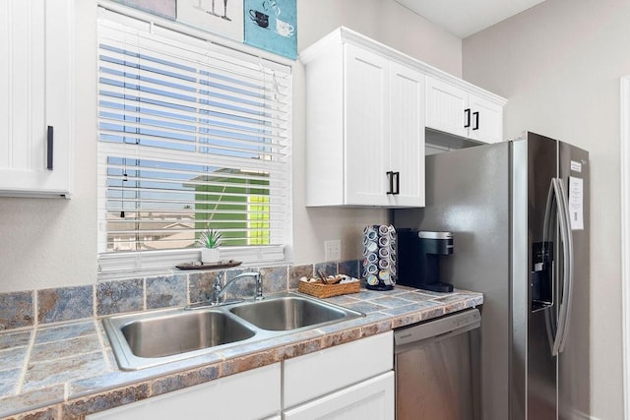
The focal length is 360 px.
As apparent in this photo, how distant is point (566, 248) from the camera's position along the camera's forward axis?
1869 mm

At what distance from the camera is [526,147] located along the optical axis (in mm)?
1705

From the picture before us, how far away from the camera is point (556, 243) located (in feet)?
6.16

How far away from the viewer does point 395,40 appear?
98.5 inches

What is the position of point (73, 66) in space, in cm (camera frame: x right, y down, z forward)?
(-72, -43, 108)

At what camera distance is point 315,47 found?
1.89 metres

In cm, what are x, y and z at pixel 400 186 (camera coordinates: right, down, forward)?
(46, -13, 197)

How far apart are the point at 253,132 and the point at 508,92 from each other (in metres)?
1.97

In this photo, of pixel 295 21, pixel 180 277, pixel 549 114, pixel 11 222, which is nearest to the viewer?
pixel 11 222

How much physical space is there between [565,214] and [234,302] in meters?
1.71

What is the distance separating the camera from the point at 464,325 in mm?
1683

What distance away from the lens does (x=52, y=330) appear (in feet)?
4.08

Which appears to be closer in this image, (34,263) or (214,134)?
(34,263)

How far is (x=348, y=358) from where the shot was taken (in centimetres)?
129

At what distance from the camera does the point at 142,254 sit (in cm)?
156

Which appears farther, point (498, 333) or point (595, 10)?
point (595, 10)

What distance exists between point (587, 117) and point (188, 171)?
2409mm

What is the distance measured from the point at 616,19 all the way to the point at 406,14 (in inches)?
49.4

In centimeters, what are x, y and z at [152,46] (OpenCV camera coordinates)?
(-71, -71, 158)

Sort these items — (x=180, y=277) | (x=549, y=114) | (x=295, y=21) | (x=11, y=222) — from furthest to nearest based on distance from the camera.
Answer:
(x=549, y=114) > (x=295, y=21) > (x=180, y=277) > (x=11, y=222)

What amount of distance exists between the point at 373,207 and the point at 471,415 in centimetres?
115

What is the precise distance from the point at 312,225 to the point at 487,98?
1.61m

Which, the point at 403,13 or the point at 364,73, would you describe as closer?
the point at 364,73
